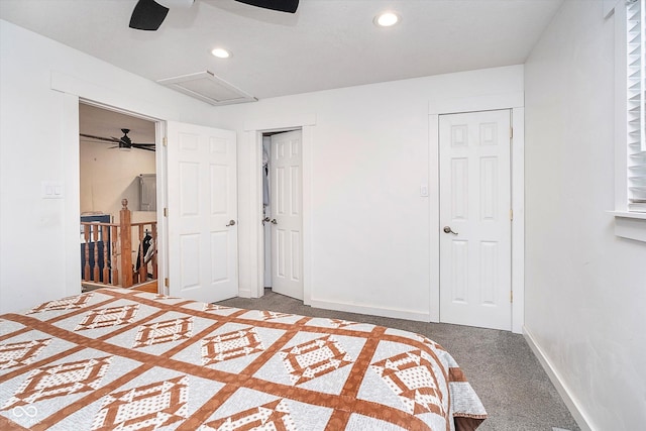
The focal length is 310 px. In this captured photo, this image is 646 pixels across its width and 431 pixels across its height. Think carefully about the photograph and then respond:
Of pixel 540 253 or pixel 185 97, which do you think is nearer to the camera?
pixel 540 253

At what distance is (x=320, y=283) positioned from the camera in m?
3.33

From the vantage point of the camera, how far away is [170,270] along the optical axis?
3.12m

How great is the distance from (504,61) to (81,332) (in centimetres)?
329

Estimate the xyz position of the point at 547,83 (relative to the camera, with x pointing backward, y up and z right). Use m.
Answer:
(-2.05, 0.88, 1.50)

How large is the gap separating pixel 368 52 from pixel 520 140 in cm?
147

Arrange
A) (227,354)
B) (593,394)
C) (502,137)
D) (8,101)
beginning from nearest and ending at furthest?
(227,354) → (593,394) → (8,101) → (502,137)

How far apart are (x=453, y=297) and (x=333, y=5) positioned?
2.55 metres

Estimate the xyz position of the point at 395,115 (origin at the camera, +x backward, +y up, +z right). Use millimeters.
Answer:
(-2982, 969, 699)

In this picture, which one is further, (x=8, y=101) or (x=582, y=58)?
(x=8, y=101)

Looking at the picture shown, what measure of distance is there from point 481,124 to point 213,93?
2.68m

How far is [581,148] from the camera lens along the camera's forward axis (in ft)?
5.15

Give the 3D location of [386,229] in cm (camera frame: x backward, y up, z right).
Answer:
(-305, -14, 62)

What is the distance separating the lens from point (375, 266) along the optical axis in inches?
122

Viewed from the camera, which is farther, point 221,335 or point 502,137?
point 502,137

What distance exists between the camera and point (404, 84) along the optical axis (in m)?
2.94

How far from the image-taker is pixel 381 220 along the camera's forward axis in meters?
3.06

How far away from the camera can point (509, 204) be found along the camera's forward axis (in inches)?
105

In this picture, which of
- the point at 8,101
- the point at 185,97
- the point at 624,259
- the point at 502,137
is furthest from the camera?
the point at 185,97

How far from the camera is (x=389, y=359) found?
38.6 inches

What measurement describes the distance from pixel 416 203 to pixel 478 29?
1.43 meters

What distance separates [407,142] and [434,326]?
5.68 ft

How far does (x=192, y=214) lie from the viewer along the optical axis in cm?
329
